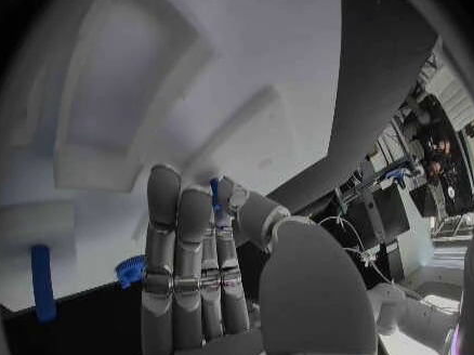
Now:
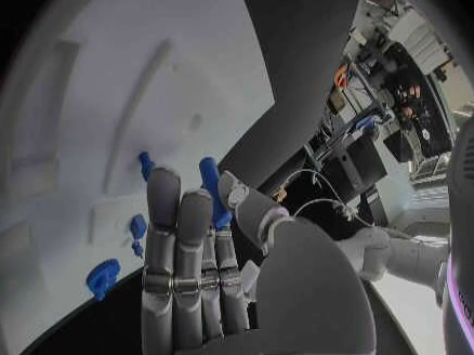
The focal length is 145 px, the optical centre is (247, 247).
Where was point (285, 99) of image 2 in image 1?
[335, 152]
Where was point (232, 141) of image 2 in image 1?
[283, 181]
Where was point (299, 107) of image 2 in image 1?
[343, 159]
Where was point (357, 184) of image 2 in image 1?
[380, 233]
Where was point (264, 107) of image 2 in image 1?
[317, 157]
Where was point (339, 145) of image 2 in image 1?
[367, 191]
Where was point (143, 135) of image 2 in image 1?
[220, 165]
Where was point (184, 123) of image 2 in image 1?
[255, 163]
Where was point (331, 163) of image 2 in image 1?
[357, 208]
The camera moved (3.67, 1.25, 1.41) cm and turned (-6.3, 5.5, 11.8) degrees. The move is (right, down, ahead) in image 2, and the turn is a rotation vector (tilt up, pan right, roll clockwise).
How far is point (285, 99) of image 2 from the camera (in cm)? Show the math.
In image 1: (335, 152)
Lens distortion: too large to triangulate
Depth by eye ~ 17.6 cm
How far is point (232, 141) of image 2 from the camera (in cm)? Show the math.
In image 1: (283, 181)
Lens distortion: too large to triangulate
Depth by eye ~ 18.7 cm
